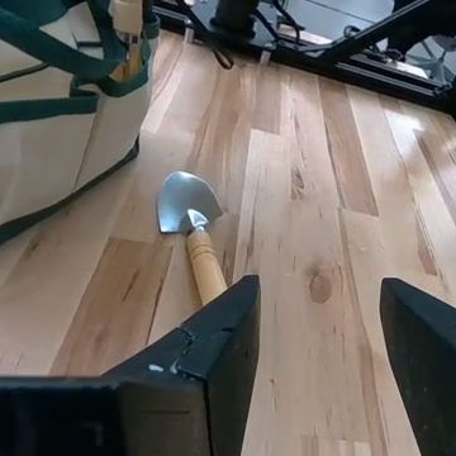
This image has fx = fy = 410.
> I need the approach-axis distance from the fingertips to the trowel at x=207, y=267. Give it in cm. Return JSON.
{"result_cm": 14.7}
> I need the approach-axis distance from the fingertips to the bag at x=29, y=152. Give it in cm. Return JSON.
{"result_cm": 11.7}
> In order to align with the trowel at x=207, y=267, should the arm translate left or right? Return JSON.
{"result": "left"}
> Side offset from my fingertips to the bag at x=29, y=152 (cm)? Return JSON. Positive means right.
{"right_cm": -14.5}
